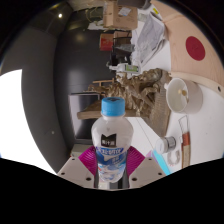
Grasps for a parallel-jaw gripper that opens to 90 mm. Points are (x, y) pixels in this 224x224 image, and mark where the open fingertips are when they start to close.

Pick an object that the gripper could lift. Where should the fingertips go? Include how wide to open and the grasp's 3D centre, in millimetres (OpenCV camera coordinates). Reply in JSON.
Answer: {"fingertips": [[164, 134], [166, 155]], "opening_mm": 82, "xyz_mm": [191, 120, 252]}

